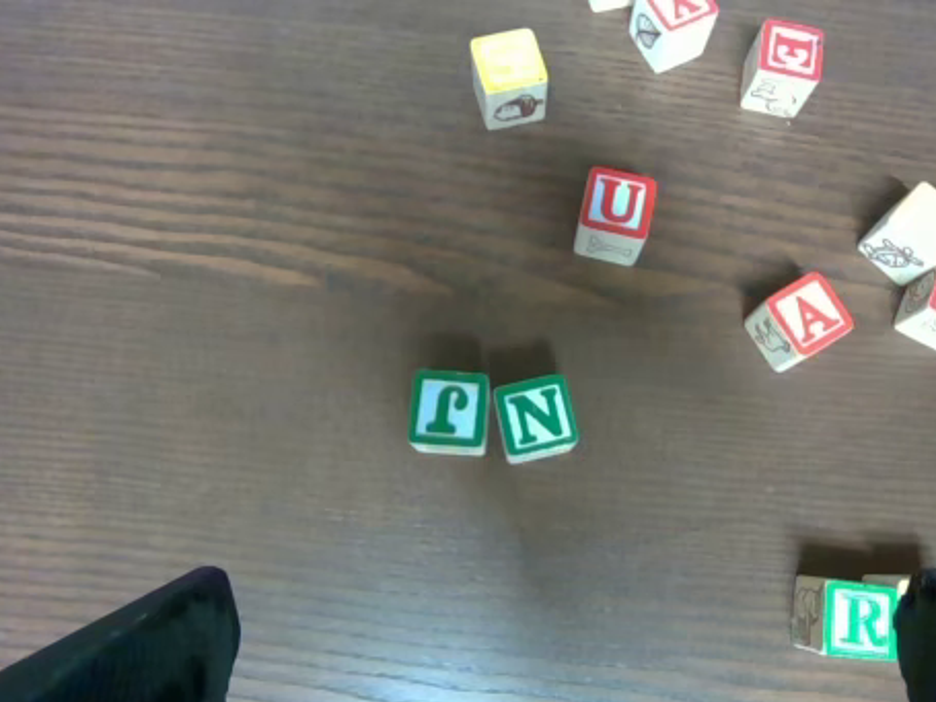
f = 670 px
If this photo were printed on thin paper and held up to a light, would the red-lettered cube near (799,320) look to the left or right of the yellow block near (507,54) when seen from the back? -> left
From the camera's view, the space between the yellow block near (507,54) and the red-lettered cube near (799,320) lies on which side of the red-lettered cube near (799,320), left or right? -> left
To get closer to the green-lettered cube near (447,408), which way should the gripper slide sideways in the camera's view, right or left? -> left
